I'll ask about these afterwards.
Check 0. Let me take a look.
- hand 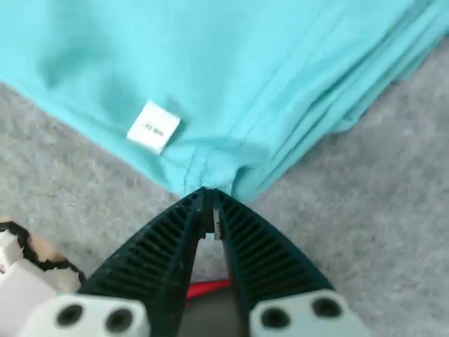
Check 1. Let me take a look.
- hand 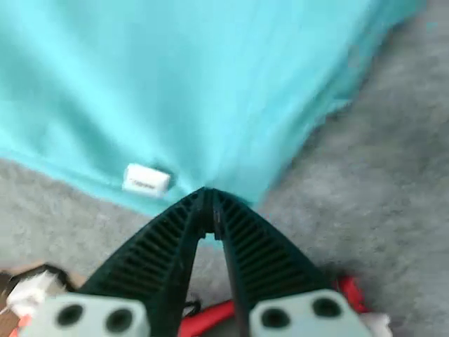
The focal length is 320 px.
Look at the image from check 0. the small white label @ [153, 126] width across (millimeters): 19
